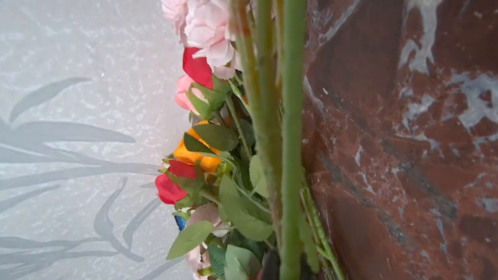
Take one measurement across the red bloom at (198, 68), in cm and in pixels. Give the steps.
True size: about 4.2 cm
Opposite edges: (184, 51), (213, 87)
Apparent size = sqrt((213 - 184)^2 + (87 - 51)^2) = 46 px
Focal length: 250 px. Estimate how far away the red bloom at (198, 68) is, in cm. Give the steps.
Depth = focal length * true size / apparent size = 250 * 4.2 / 46 = 22.8 cm
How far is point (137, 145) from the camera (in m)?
0.435
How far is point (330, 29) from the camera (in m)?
0.171
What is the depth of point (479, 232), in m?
0.131
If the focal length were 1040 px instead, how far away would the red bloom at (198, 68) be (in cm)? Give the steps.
Depth = focal length * true size / apparent size = 1040 * 4.2 / 46 = 95.0 cm
